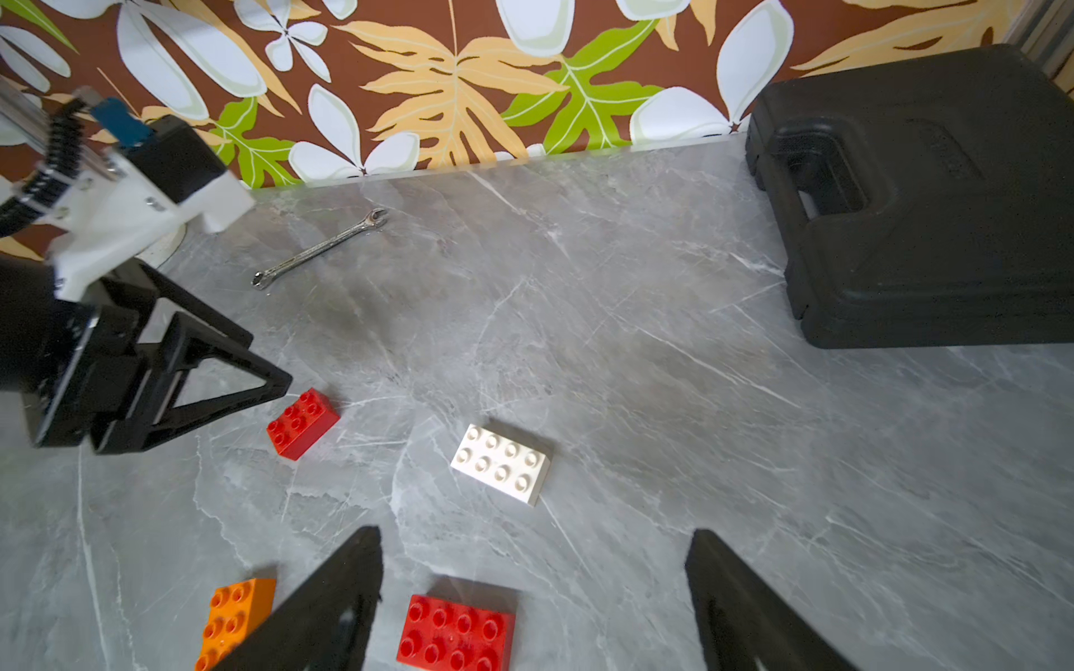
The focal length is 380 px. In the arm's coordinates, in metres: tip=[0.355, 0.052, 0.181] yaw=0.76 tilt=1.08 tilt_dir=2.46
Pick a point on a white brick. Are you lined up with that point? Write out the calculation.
White brick: at (500, 471)
Where the gripper would land if it went straight down: (600, 588)
Error right in the picture ≈ -0.060 m
Error up in the picture ≈ 0.063 m
Picture right, in the arm's axes = (cos(yaw), sin(yaw)) = (cos(0.76), sin(0.76)) = (0.725, 0.689)
Picture up, in the arm's axes = (-sin(yaw), cos(yaw)) = (-0.689, 0.725)
Move = error right × picture right + error up × picture up = -0.060 × (0.725, 0.689) + 0.063 × (-0.689, 0.725) = (-0.087, 0.004) m
Target = tip + move = (0.355, 0.052) + (-0.087, 0.004) = (0.268, 0.056) m
Distance to move = √((-0.087)² + 0.004²) = 0.087 m
Lined up (within 0.02 m)? 0.087 ≥ 0.02, so no
